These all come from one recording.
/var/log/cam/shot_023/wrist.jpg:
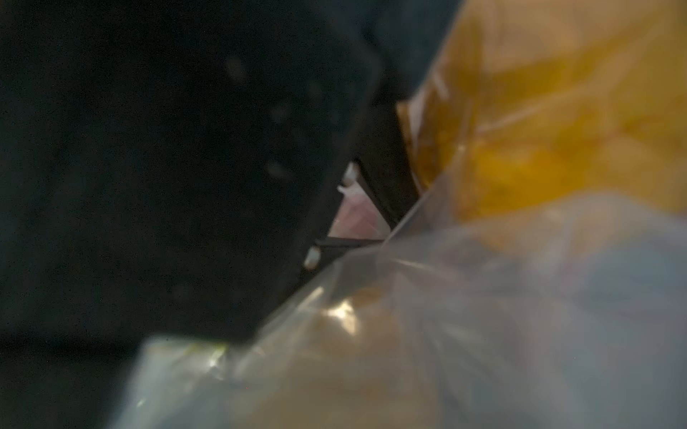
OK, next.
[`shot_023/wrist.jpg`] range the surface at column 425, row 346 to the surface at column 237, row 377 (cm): 7.1
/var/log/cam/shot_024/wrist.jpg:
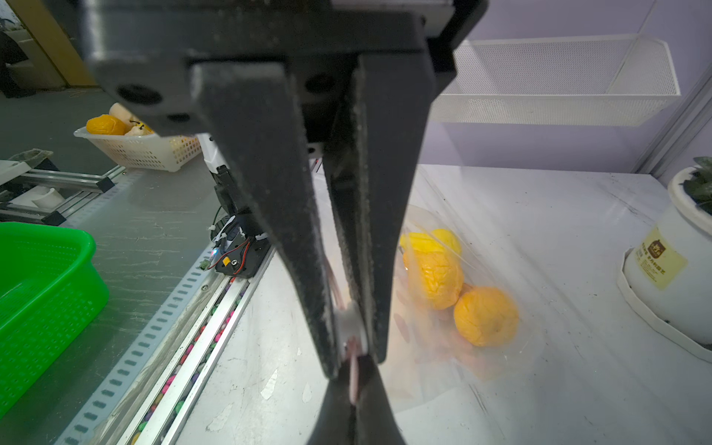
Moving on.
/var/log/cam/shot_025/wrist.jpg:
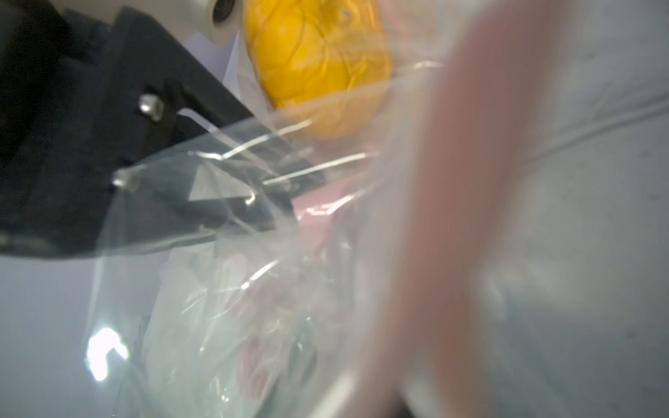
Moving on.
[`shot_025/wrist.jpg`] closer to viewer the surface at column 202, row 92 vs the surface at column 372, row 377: surface at column 372, row 377
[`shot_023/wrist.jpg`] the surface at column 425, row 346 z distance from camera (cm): 9.7
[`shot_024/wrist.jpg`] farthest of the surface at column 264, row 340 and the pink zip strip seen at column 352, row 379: surface at column 264, row 340
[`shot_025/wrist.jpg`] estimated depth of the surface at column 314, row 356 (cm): 15.6
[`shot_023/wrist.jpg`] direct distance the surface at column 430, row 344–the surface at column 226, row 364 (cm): 8.1
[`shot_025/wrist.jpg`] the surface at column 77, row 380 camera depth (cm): 39.9
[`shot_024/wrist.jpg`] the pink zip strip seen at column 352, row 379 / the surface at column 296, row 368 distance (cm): 28.0
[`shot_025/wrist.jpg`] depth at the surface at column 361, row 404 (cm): 6.4
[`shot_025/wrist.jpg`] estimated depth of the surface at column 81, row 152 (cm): 6.9
